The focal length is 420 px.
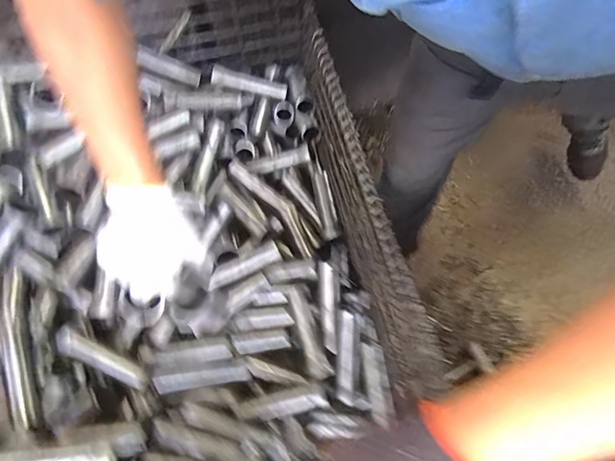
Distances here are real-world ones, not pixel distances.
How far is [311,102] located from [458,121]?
459 millimetres

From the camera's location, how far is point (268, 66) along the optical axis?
42.77 inches

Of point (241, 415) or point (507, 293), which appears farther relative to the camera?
point (507, 293)

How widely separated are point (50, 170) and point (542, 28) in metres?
0.920

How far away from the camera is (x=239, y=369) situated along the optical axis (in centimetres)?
89.8

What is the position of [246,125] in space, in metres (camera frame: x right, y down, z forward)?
(-0.154, -0.268, 1.082)

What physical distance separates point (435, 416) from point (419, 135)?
1.715 ft

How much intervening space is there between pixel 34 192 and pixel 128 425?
1.676ft

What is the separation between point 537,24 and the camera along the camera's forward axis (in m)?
0.282

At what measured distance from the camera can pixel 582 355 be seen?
23.7 cm

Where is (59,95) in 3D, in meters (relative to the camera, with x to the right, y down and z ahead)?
(-0.505, -0.277, 0.877)

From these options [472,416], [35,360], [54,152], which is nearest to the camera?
[472,416]

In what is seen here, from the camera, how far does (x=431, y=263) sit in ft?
3.967

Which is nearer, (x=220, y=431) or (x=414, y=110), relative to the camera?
(x=414, y=110)

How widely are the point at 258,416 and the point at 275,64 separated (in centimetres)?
84.1

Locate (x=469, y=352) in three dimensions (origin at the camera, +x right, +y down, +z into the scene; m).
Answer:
(0.422, 0.317, 1.089)

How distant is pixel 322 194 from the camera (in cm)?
103.9

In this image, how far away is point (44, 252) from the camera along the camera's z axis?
82.6 centimetres

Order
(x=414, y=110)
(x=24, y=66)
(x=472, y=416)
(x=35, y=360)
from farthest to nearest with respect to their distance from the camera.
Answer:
(x=24, y=66) → (x=35, y=360) → (x=414, y=110) → (x=472, y=416)

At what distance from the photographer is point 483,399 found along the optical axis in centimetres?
26.1

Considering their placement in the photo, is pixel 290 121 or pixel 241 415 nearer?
pixel 241 415

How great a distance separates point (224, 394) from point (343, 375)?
248mm

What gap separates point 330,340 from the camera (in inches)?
36.30
